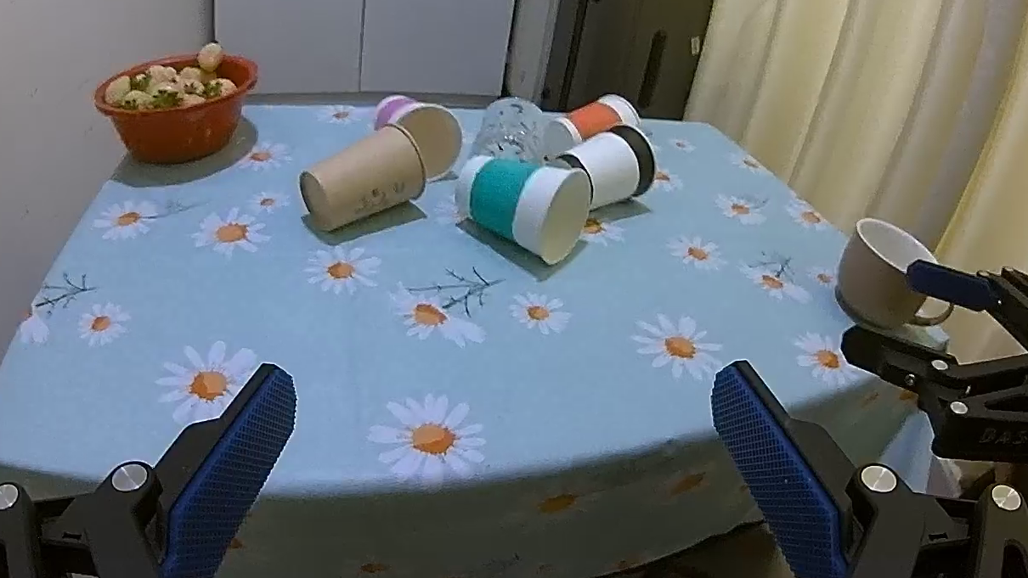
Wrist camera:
> Suppose a robot labels objects in order along a horizontal pass, and the brown paper cup at (x=379, y=171) gets an earlier label than the teal-banded cup at (x=535, y=204). Did it start at the left or right?
left
> If I tell you to grab whichever is farther right in the image, which do you take, the brown paper cup at (x=379, y=171) or the teal-banded cup at (x=535, y=204)?
the teal-banded cup
